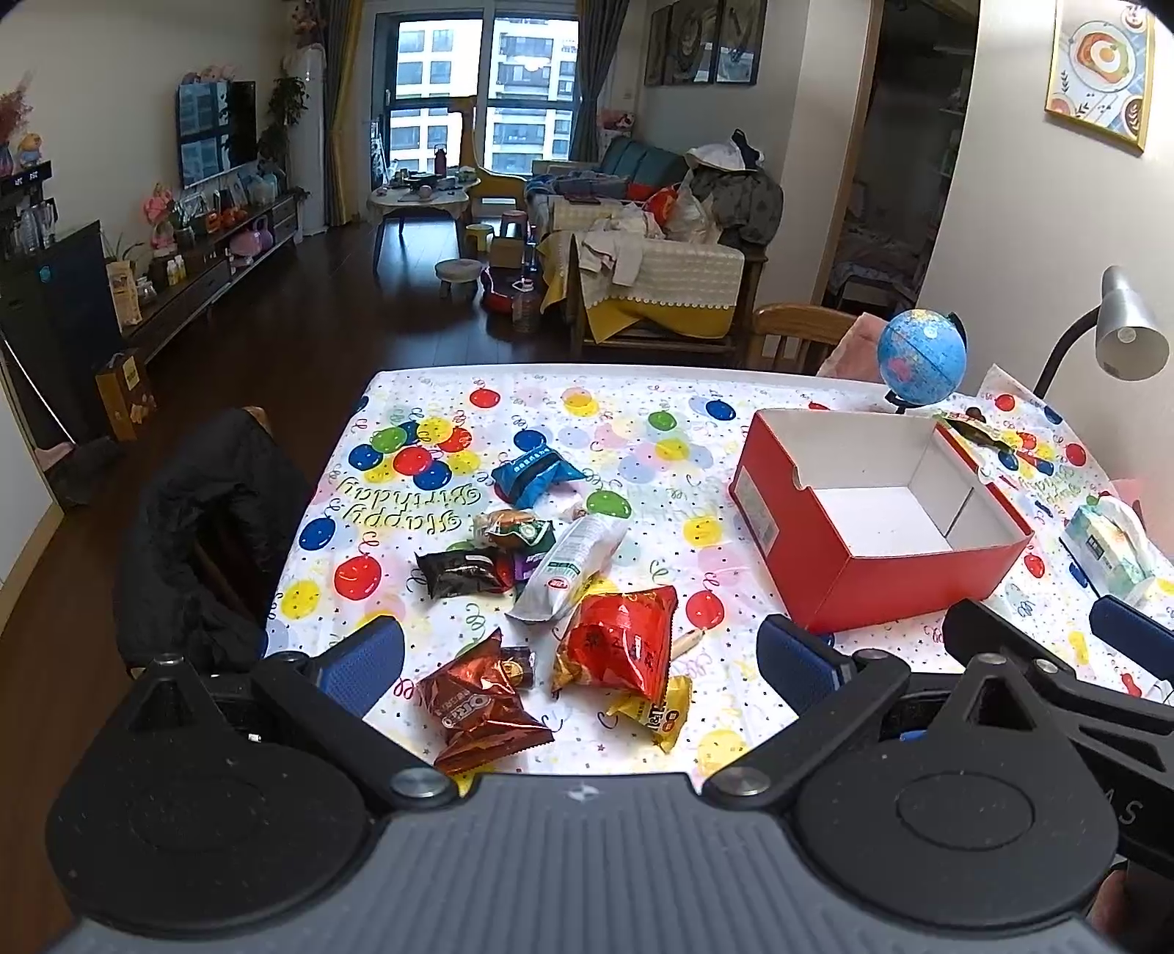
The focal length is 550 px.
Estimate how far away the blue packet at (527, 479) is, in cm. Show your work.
Real size ≈ 7.3 cm
Edges: (501, 493), (565, 460)
Apparent size = √((565 − 501)² + (493 − 460)²) = 72 px
Depth = focal length × real size ÷ apparent size = 550 × 7.3 ÷ 72 = 55.8 cm
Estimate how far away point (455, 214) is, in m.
3.103
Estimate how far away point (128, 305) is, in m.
1.681
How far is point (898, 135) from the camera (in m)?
3.215
